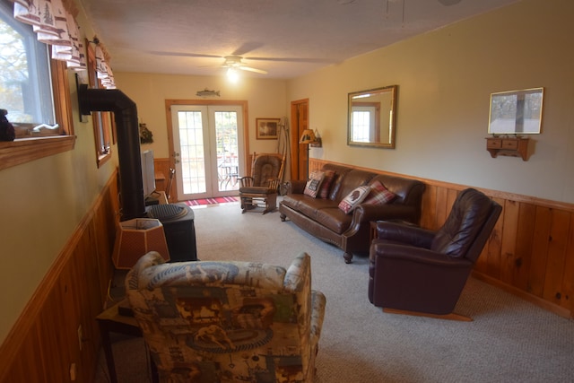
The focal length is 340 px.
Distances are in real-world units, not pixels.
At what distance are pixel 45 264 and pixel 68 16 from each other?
1.36 m

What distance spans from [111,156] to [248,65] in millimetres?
2722

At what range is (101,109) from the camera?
8.80 ft

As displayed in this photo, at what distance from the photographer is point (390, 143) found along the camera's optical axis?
4.53 metres

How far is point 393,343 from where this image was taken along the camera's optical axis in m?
2.39

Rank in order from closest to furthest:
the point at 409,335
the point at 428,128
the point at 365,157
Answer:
the point at 409,335
the point at 428,128
the point at 365,157

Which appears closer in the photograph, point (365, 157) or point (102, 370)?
point (102, 370)

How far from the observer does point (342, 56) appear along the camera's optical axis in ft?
17.0

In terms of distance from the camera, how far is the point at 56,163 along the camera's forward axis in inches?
67.3

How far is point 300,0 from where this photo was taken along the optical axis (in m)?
2.84

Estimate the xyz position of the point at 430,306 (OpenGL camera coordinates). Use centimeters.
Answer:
(111, -89, -265)

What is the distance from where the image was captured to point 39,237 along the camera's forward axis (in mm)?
1355

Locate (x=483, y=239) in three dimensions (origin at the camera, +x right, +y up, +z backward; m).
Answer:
(1.44, -0.35, -2.51)

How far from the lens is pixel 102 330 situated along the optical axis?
1.77 meters

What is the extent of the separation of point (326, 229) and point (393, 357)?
6.69 ft

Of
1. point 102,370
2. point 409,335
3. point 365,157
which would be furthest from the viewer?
point 365,157

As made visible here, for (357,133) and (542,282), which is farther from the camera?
(357,133)

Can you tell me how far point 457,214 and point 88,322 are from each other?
9.09 ft

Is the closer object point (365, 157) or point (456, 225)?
point (456, 225)

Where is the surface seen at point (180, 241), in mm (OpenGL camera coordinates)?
(-980, -463, -3162)

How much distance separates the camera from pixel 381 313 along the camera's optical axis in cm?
278

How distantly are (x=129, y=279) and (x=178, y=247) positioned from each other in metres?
1.90

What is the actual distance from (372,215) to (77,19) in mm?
3207
